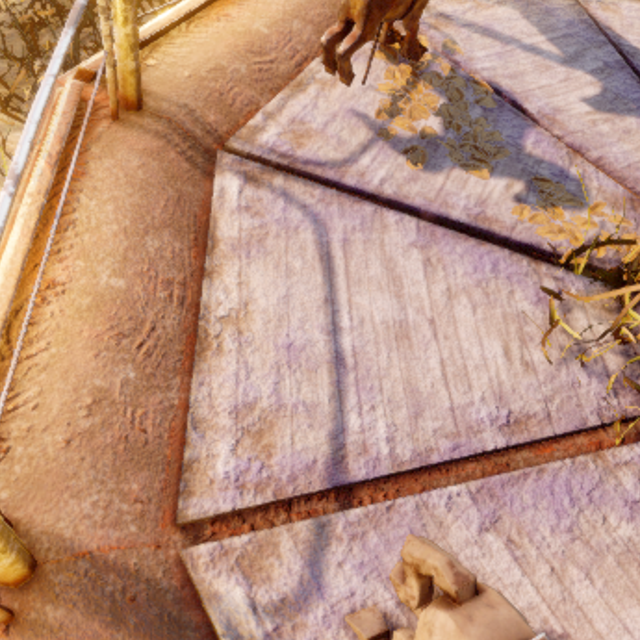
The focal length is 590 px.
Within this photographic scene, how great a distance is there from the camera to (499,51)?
370 centimetres

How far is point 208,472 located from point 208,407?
222 mm

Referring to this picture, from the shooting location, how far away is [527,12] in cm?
400

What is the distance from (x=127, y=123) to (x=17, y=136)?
2793 millimetres

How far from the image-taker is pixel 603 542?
6.67ft

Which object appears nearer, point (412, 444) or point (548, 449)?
point (412, 444)

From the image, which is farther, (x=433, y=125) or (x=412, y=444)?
(x=433, y=125)

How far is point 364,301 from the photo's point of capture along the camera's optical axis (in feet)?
7.85

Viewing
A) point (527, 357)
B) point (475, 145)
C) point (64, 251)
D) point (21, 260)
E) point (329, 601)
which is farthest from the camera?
point (475, 145)

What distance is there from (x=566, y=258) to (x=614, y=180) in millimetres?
860

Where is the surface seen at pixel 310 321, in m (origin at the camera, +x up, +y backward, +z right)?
(-0.01, -2.28, -0.04)

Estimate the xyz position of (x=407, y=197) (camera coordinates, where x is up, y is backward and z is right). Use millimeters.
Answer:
(575, -2780, 410)

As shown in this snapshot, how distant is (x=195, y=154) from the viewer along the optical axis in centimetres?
266

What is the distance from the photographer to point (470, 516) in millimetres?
1965

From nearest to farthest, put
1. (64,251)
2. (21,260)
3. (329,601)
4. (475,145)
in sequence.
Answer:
1. (329,601)
2. (21,260)
3. (64,251)
4. (475,145)

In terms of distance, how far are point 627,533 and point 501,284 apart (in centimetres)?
107

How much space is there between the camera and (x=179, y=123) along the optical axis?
8.70 ft

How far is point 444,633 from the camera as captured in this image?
1243 millimetres

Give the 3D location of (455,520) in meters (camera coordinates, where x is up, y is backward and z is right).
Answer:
(-0.66, -1.95, 0.44)

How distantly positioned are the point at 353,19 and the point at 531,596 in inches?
92.7

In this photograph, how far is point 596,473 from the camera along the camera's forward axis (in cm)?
216

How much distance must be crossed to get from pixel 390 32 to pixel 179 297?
204cm
